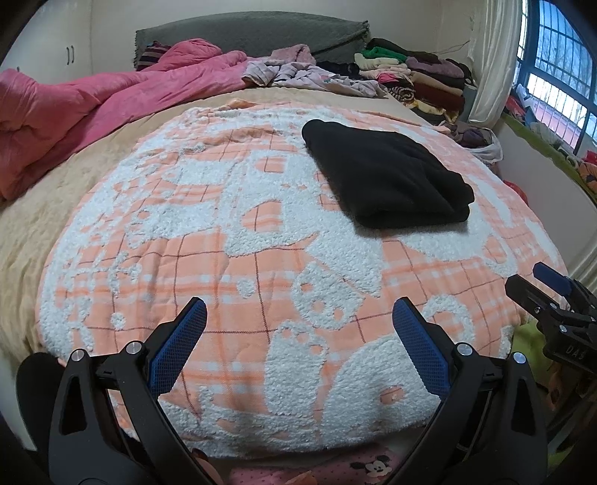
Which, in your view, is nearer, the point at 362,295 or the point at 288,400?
the point at 288,400

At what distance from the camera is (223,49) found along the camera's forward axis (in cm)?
134.6

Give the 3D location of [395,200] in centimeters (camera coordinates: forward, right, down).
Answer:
(22.5, 10.2, -3.9)

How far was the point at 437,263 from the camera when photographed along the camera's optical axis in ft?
0.739

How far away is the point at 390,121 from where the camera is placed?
64.2 cm

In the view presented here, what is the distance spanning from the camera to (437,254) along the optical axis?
0.234m

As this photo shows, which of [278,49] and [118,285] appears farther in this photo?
[278,49]

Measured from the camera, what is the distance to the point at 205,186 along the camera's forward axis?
0.917 ft

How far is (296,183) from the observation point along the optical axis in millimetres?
303

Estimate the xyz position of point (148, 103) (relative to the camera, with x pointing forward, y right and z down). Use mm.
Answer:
(595, -544, -487)

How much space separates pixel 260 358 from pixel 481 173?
66.0cm

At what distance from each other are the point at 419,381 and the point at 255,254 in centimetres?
18.9

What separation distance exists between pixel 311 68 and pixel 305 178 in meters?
1.063

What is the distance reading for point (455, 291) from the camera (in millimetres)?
203

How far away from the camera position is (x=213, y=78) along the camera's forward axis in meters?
0.739

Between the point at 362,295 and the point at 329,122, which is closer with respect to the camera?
the point at 362,295

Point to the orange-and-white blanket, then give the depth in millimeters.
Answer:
(231, 239), 221 millimeters

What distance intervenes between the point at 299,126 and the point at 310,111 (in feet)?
0.416
